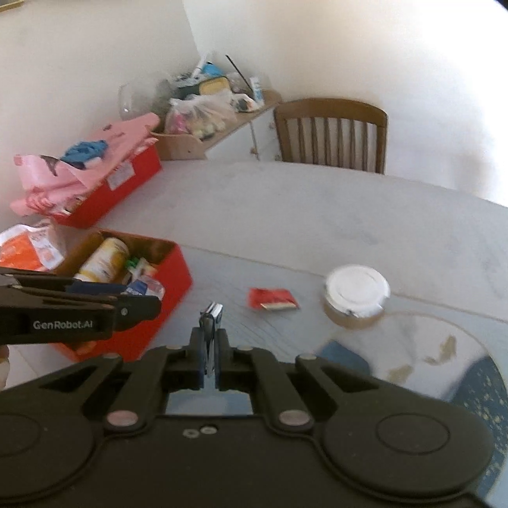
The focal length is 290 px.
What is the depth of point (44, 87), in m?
0.591
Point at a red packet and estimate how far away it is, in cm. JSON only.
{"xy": [262, 299], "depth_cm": 31.7}
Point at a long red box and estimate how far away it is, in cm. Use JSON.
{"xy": [129, 344], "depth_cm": 30.4}
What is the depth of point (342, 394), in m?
0.063
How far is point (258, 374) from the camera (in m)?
0.079
